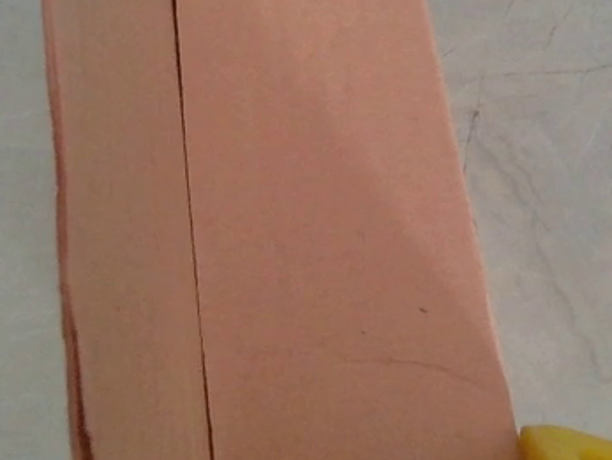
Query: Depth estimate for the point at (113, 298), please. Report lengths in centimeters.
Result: I'd estimate 6.7 centimeters.
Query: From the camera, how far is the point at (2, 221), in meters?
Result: About 0.202 meters from the camera.
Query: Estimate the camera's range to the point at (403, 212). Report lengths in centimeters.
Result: The point at (403, 212) sits about 9.4 centimeters away.
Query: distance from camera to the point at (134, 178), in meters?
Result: It's roughly 0.077 meters from the lens.
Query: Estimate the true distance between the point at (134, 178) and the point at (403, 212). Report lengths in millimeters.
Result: Straight line: 36 millimeters.
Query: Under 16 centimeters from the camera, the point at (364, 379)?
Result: Yes
